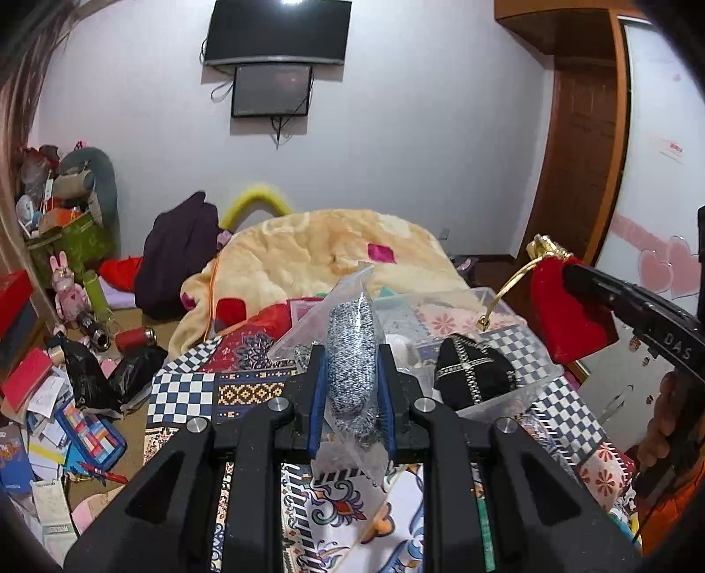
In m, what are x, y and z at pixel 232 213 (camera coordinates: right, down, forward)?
(-0.683, -0.405, 1.393)

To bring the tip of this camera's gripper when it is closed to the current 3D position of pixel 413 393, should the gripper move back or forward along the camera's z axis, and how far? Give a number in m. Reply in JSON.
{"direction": "back", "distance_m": 0.042}

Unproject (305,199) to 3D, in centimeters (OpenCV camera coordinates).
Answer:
(-27.5, -49.3, 150.2)

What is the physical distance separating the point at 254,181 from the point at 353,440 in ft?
4.95

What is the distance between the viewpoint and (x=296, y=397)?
0.09 m

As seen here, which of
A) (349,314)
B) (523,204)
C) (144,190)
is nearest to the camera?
(349,314)

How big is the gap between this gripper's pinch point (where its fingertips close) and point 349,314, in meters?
0.02

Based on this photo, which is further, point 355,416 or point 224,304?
point 224,304

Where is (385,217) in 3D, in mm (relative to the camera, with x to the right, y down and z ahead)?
(111, -229, 898)

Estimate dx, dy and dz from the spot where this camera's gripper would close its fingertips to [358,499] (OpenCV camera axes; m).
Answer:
(0.004, 0.148, 0.046)

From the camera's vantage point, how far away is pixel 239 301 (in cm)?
58.3

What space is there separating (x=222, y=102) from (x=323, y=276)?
116.9 cm

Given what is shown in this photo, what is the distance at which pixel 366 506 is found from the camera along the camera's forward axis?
0.17m

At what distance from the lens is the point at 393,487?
18.7cm

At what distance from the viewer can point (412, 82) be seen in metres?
1.26

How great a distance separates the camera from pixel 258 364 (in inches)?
14.29

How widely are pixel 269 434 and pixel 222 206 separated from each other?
61.53 inches

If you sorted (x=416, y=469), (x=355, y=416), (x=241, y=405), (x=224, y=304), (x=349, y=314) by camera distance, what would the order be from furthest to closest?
(x=224, y=304) → (x=241, y=405) → (x=416, y=469) → (x=349, y=314) → (x=355, y=416)

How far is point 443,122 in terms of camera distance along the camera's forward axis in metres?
1.45

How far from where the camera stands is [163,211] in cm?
124.9

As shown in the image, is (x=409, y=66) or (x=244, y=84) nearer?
(x=244, y=84)

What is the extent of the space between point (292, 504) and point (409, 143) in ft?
5.67

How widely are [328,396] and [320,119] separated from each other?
151.1 centimetres

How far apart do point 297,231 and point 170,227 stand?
42.5 centimetres

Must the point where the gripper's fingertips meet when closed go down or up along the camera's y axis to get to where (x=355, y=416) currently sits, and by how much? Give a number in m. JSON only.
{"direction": "down", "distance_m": 0.019}

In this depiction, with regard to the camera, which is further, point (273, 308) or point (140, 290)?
point (140, 290)

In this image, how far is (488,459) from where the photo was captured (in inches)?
2.45
